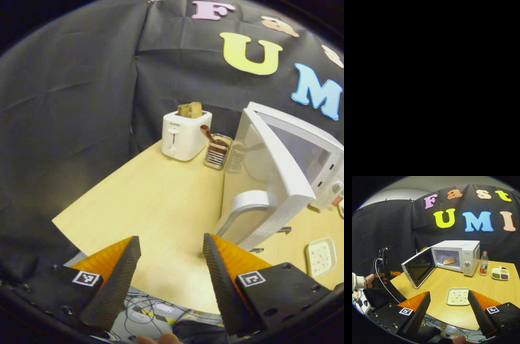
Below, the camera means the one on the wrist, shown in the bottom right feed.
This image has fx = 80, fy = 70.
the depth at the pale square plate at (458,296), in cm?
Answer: Close to 38.8 centimeters.
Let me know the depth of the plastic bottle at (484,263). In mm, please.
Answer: I'd say 446 millimeters.
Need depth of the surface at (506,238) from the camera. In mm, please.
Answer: That's 465 millimeters.
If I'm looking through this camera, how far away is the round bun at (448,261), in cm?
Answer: I'd say 72.5 centimeters.
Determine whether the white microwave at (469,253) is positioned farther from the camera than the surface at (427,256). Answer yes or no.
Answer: No
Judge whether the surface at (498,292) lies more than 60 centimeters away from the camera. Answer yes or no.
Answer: No
